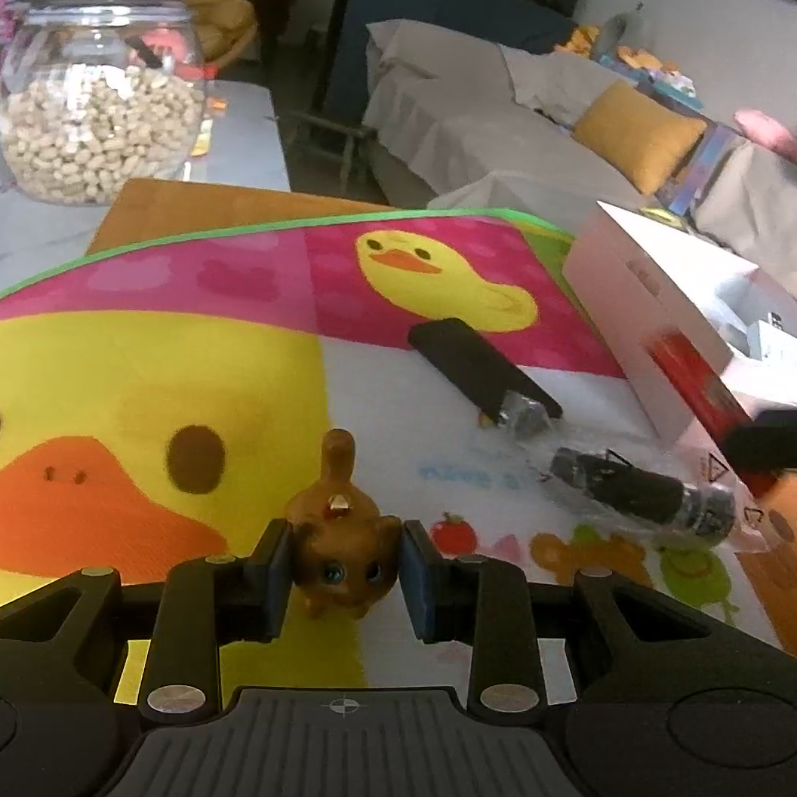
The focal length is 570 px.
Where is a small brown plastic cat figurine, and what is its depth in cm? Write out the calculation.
Pixel: (337, 535)
Edges: (292, 535), (386, 515)
Apparent size = √((386 − 292)² + (535 − 515)²) = 96 px
Real size ≈ 2.4 cm
Depth = focal length × real size ÷ apparent size = 570 × 2.4 ÷ 96 = 14.2 cm
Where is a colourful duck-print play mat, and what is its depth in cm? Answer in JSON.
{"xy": [77, 384], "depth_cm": 20.9}
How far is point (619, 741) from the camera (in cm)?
4.9
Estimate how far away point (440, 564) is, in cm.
10.7
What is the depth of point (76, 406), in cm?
20.0
